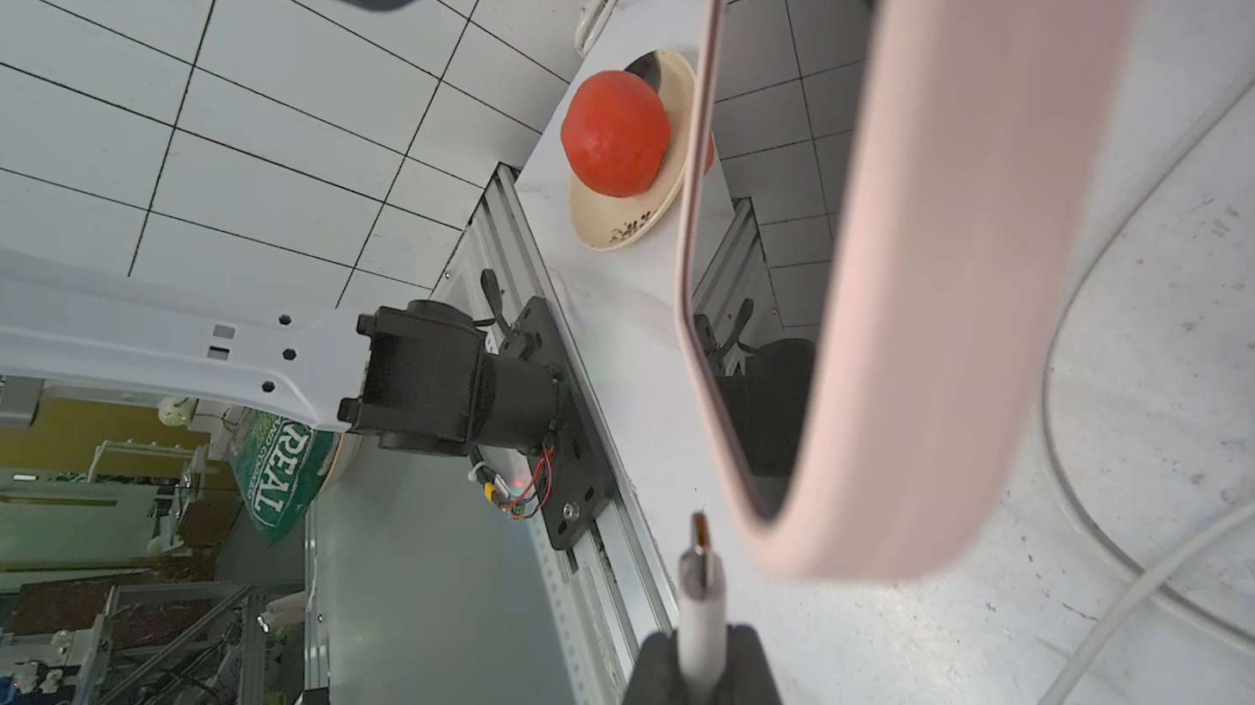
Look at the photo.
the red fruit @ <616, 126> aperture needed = 2.9 inches.
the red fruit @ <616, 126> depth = 16.0 inches.
